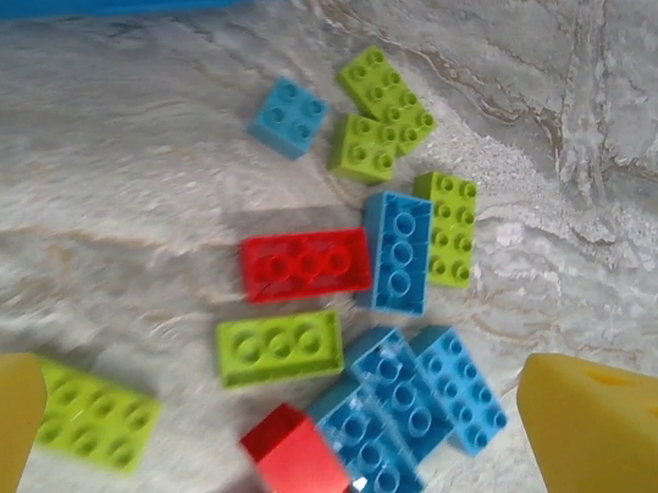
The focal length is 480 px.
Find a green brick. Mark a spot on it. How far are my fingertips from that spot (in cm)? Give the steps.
Where the fingertips would meet: pixel (280, 381), depth ≈ 9.3 cm
Green brick: pixel (280, 348), depth ≈ 24.3 cm
Ahead = object depth - fingertip depth = 24.3 - 9.3 = 15.0 cm
Right of the fingertips ≈ 0.2 cm
Down from the fingertips ≈ 4.0 cm
Straight-line distance = sqrt(ahead^2 + right^2 + down^2) = sqrt(15.0^2 + 0.2^2 + 4.0^2) = 15.5 cm
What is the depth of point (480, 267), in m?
0.299
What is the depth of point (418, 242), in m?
0.266
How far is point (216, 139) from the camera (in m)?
0.260
